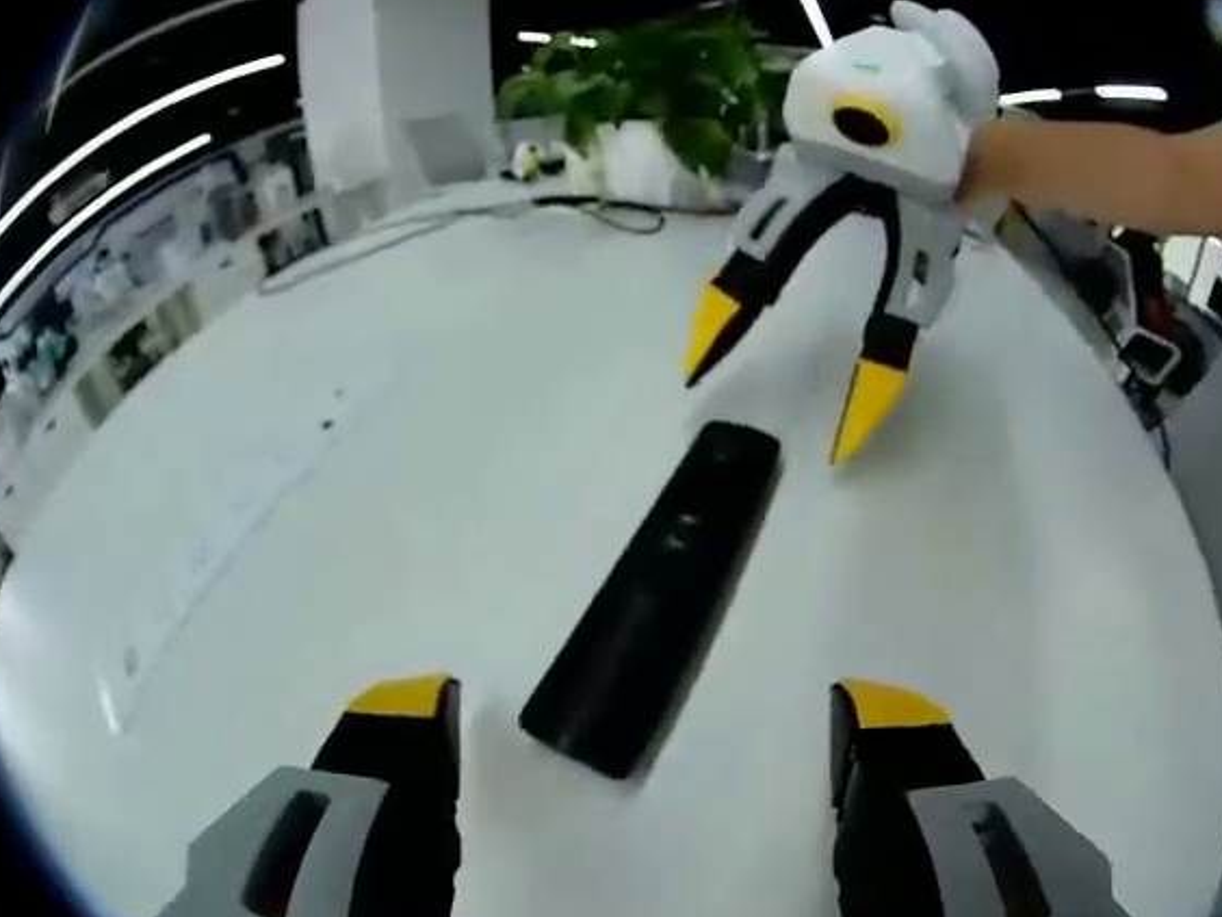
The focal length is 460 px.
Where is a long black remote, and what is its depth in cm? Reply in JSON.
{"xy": [605, 699], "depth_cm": 12.0}
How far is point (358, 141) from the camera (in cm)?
189.5
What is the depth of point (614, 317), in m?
0.313
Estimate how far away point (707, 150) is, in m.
0.470
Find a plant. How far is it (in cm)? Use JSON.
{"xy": [692, 74], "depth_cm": 39.3}
